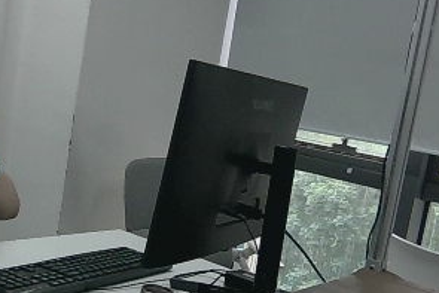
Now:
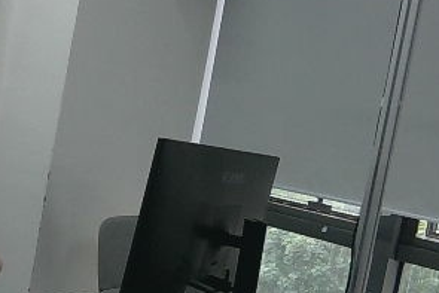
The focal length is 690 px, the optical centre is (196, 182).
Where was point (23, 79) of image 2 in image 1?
[45, 22]
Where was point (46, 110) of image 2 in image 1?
[70, 53]
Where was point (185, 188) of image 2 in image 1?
[216, 110]
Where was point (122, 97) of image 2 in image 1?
[145, 39]
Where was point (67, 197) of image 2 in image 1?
[93, 140]
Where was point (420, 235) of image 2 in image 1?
out of view
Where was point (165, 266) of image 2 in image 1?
[198, 189]
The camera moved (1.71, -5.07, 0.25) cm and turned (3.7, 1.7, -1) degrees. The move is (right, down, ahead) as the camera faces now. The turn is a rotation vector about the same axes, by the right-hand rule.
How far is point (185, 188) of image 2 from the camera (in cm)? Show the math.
Match in image 1: (216, 110)
Lens distortion: small
Corrected for the turn = (216, 110) rotated by (-3.7, -1.7, 1) degrees = (196, 155)
Shift in y = 155 − 188 = -33 px
Pixels from centre = 155 − 182 = -27 px
Depth = (focal length × move down − pixels from centre × move ahead) ÷ shift = (690 × (-5.07) − (-27) × 0.25) ÷ (-33) = (-3498.3 − (-6.75)) ÷ (-33) = -3491.55 ÷ (-33) = 105.8 cm
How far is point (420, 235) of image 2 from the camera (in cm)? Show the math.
Match in image 1: out of view, so can't triangulate
Depth by eye ≈ 276.1 cm
